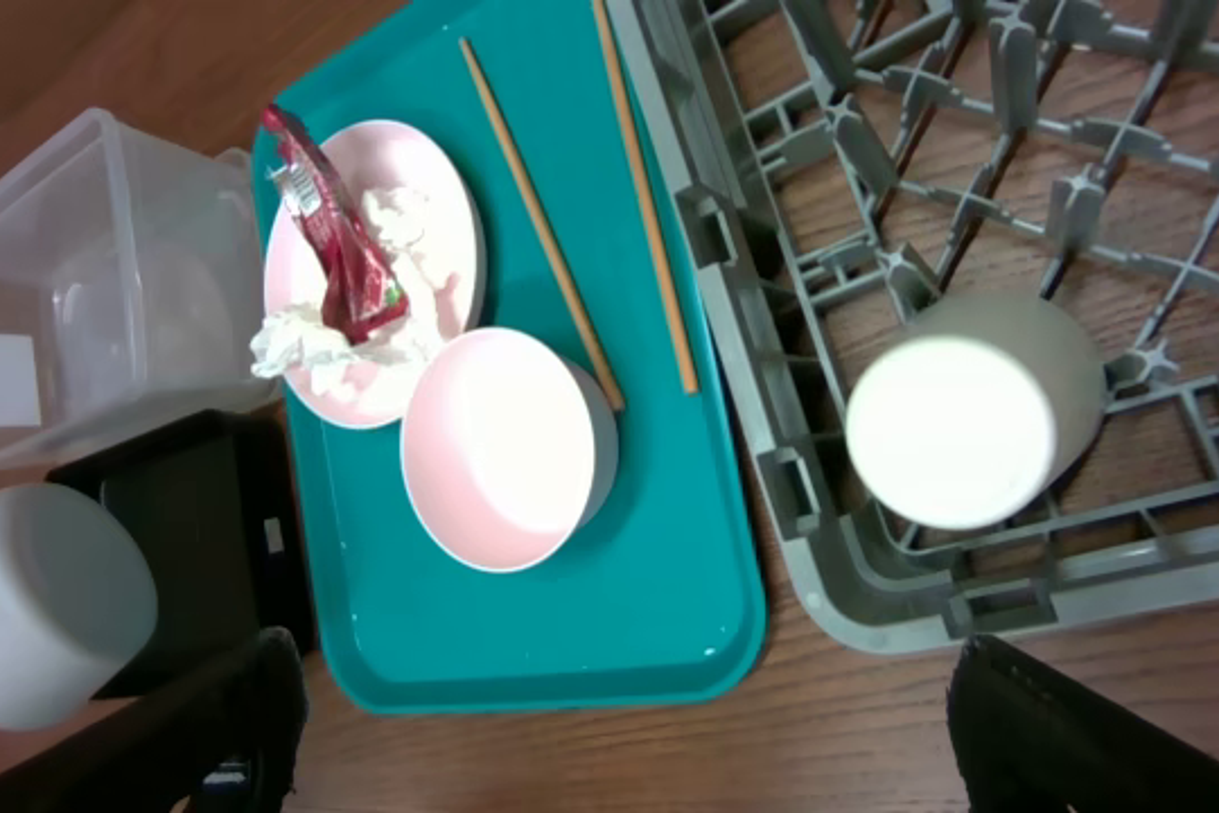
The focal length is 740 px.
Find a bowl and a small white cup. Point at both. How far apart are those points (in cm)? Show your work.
Bowl: pixel (511, 439), depth ≈ 40.5 cm
Small white cup: pixel (978, 403), depth ≈ 19.9 cm
Offset in the image plane ≈ 16.0 cm
Depth offset = 40.5 − 19.9 = 20.6 cm
Total distance = √(offset in the image plane² + depth offset²) = √(16.0² + 20.6²) = 26.1 cm
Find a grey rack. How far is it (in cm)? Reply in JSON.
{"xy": [897, 597], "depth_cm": 24.8}
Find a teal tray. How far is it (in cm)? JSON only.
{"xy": [621, 624], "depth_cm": 38.5}
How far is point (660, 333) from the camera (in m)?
0.372
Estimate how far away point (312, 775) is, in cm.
50.4
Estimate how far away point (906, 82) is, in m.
0.295
